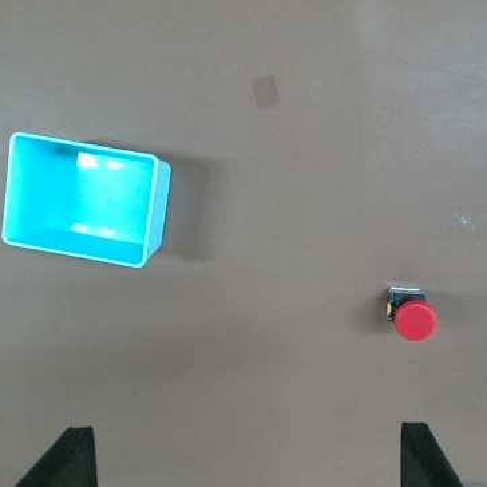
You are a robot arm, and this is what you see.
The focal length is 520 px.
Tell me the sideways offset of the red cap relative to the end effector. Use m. 0.131 m right
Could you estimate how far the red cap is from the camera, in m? 0.478 m
